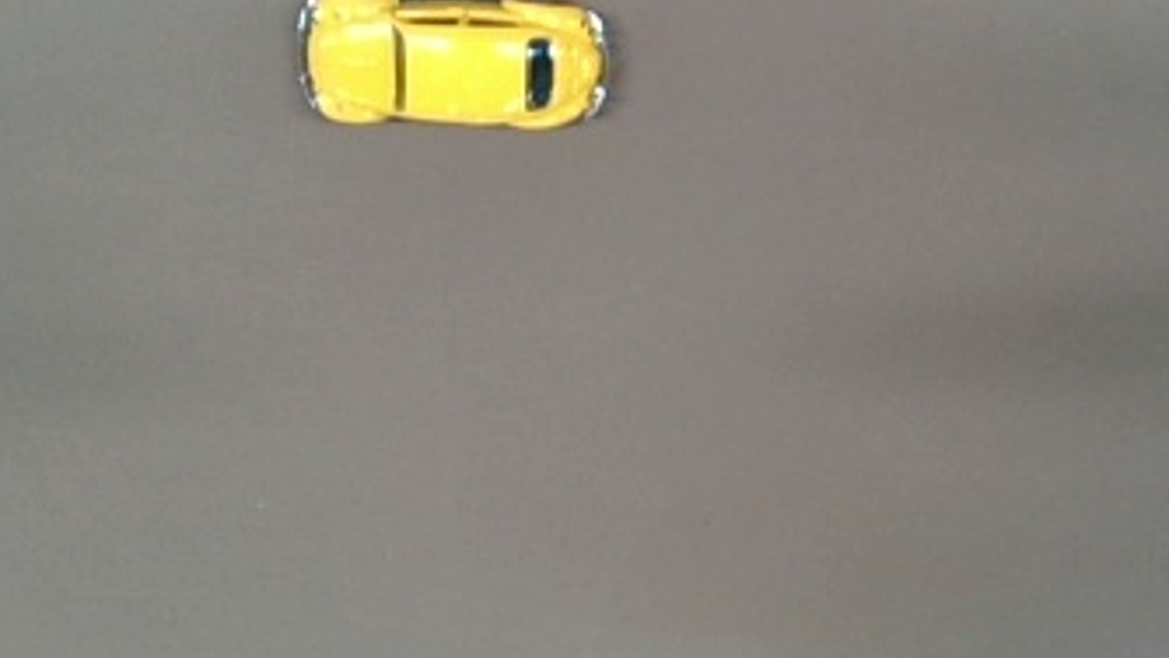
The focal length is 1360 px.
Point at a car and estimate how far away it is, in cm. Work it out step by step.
Position in the image: (449, 64)
Endpoints: (297, 55), (609, 66)
Size in the image = √((609 − 297)² + (66 − 55)²) = 312 px
Physical size ≈ 11.3 cm
Distance = focal length × physical size / size in the image = 1360 × 11.3 / 312 = 49.3 cm
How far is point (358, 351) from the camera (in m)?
0.550
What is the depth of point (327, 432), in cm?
56.1
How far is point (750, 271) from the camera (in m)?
0.532
